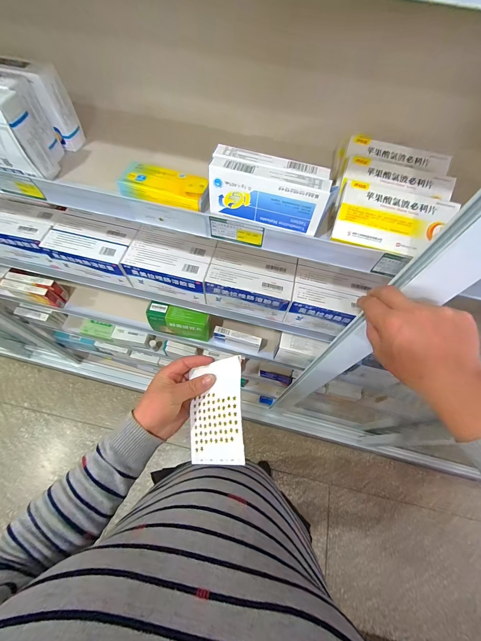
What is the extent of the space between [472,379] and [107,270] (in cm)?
55.0

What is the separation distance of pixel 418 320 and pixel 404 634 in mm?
1645

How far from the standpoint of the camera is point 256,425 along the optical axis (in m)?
1.369

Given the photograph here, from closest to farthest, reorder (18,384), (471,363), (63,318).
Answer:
1. (471,363)
2. (63,318)
3. (18,384)

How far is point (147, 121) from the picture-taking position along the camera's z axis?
0.475m

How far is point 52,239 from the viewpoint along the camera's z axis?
0.477 meters

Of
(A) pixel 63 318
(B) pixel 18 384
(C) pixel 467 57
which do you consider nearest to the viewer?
(C) pixel 467 57

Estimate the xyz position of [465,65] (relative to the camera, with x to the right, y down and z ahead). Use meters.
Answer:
(0.264, -0.299, 0.306)

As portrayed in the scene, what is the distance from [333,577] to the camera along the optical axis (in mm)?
1154

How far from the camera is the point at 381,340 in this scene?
289 millimetres

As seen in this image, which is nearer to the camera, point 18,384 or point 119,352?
point 119,352

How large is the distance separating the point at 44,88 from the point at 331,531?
1.700 meters

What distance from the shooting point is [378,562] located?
1.206 metres

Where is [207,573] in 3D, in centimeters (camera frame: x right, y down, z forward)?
(-2.8, 21.3, 22.0)

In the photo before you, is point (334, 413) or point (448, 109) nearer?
point (448, 109)

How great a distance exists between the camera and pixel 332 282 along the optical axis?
1.517 ft

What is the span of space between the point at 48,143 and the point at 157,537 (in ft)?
1.600

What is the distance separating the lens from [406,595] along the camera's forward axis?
3.820 ft

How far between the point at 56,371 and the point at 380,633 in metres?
1.915

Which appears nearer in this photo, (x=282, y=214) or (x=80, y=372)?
(x=282, y=214)

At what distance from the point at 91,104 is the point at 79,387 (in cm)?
135.4

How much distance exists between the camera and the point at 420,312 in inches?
10.36

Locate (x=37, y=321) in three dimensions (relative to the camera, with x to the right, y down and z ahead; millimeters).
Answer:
(-746, 3, 962)
